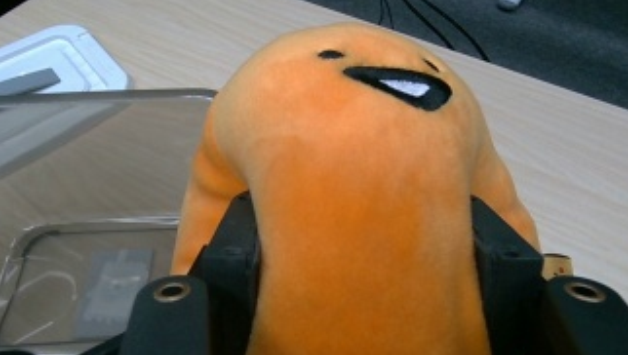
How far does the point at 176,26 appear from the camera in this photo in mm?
518

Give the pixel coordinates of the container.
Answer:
[100, 199]

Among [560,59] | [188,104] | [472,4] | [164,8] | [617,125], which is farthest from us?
[472,4]

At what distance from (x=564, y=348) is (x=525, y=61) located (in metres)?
1.58

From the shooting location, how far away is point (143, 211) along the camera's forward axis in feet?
1.21

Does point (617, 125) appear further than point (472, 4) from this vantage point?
No

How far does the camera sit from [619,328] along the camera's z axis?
60mm

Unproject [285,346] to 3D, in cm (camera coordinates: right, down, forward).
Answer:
(-0.5, 3.0, 7.4)

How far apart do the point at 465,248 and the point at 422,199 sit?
0.01m

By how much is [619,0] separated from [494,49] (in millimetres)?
602

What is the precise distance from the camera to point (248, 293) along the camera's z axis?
7.5cm

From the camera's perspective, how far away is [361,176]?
0.08 meters

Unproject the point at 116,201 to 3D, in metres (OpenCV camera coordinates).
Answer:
(-0.168, 0.021, 0.359)

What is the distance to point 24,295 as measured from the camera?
32.7cm

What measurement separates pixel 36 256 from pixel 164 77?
22.3cm

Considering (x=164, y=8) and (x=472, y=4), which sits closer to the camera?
(x=164, y=8)

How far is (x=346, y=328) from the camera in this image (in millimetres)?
73

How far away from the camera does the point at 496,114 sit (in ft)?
1.40
